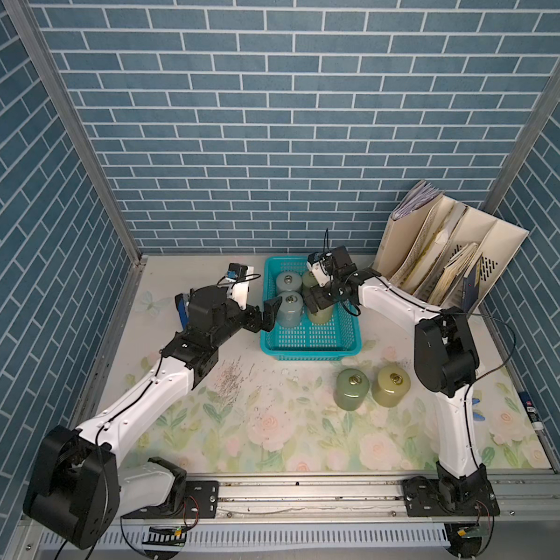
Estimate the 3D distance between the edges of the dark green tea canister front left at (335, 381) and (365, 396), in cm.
8.3
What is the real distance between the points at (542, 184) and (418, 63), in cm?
45.2
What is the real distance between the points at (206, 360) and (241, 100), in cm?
65.2
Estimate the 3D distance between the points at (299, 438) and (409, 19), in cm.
97.9
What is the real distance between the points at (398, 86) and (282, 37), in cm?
29.9
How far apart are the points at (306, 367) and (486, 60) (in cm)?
87.1
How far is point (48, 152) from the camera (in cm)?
82.1
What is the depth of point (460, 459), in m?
0.635
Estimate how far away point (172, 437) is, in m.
0.841
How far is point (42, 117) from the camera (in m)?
0.815
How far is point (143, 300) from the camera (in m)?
1.114
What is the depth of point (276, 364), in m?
0.961
